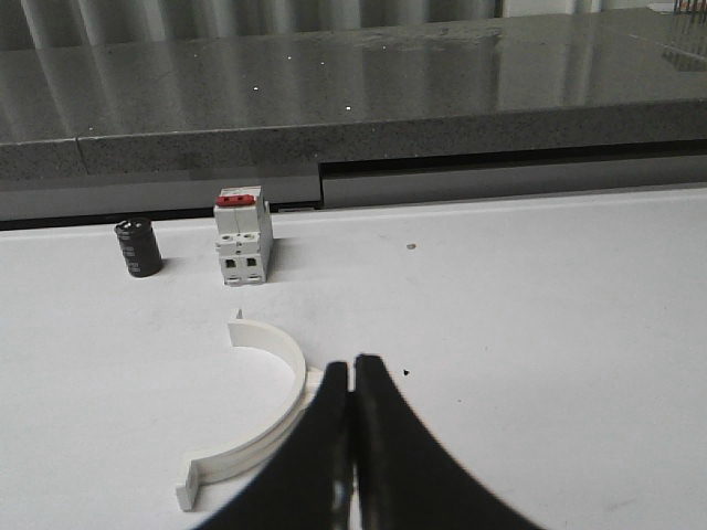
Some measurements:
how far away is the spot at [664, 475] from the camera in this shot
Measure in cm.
It's 28.7 centimetres away.
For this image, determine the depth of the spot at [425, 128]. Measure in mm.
Estimated at 525 millimetres.
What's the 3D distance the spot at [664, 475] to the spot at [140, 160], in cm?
It comes to 48.6 centimetres.
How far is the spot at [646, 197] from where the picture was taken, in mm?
Depth: 566 millimetres.
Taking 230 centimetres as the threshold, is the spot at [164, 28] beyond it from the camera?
No
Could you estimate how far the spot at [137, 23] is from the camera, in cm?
I'd estimate 105.6 centimetres.
